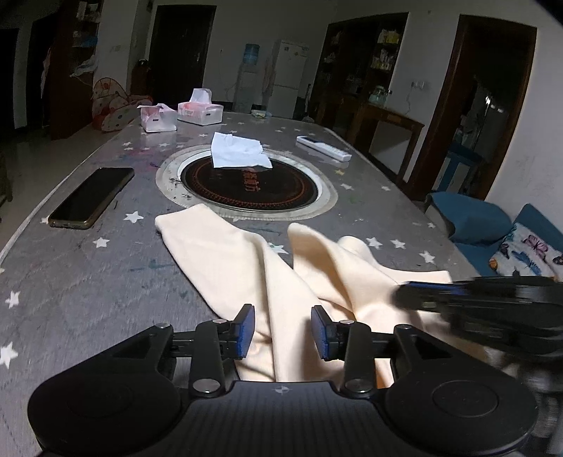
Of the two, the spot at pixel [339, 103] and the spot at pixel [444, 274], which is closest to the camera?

spot at pixel [444, 274]

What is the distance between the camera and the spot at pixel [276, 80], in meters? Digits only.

3.72

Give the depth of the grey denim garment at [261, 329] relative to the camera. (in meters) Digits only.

not in view

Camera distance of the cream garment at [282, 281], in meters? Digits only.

0.19

